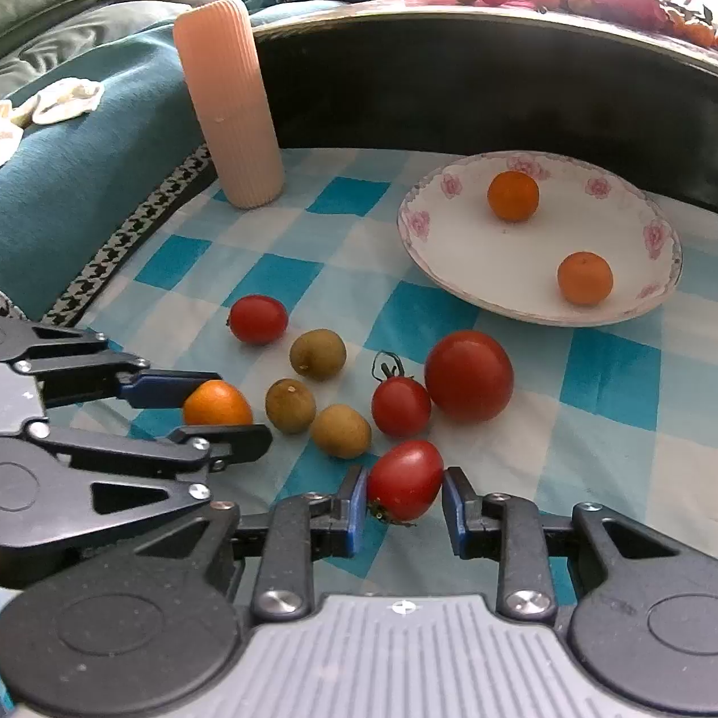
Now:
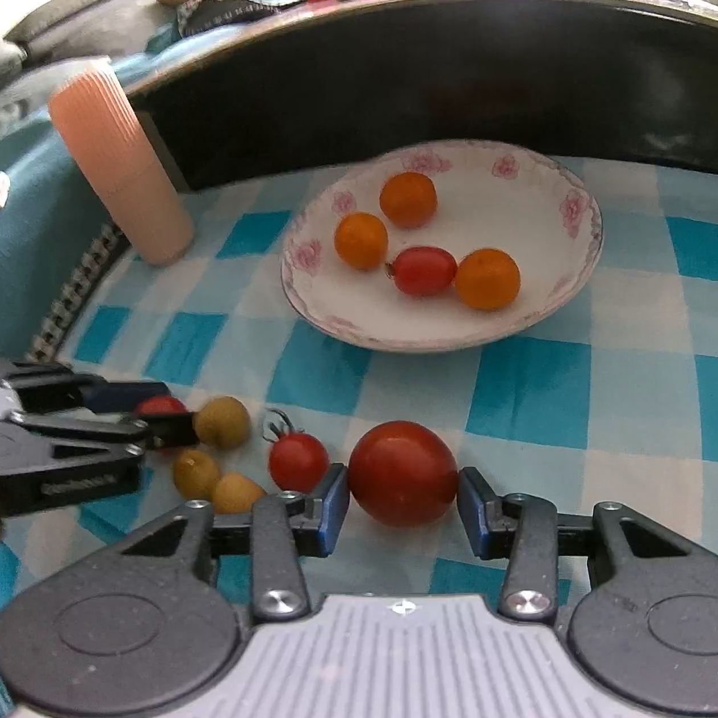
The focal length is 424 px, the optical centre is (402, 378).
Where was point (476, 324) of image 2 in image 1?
[572, 311]
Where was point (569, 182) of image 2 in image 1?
[654, 212]
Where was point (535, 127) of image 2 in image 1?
[625, 158]
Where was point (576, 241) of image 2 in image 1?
[657, 262]
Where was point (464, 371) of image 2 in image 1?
[558, 349]
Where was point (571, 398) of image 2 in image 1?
[646, 389]
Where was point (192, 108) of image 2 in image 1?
[303, 65]
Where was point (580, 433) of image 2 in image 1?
[651, 419]
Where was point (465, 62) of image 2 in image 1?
[580, 88]
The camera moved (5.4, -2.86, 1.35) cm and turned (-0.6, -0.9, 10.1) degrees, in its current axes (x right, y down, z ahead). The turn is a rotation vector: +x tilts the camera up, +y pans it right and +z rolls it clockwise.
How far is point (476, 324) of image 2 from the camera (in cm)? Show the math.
In image 1: (572, 311)
Lens distortion: too large to triangulate
Depth by eye ≈ 20.3 cm
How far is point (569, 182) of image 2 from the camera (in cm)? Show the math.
In image 1: (654, 212)
Lens distortion: too large to triangulate
Depth by eye ≈ 21.7 cm
